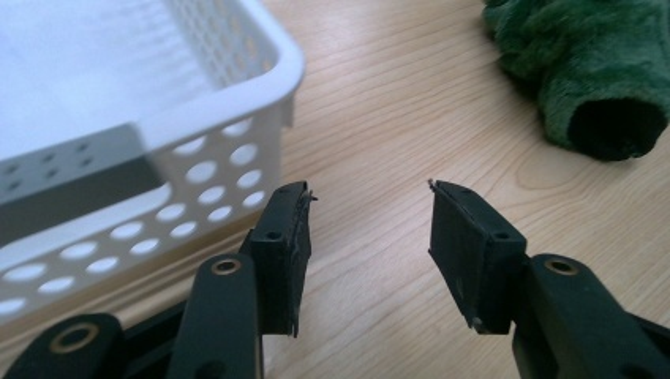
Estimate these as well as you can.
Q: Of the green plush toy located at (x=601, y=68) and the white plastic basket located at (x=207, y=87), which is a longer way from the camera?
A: The white plastic basket
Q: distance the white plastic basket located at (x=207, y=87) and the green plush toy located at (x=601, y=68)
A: 19.2 centimeters
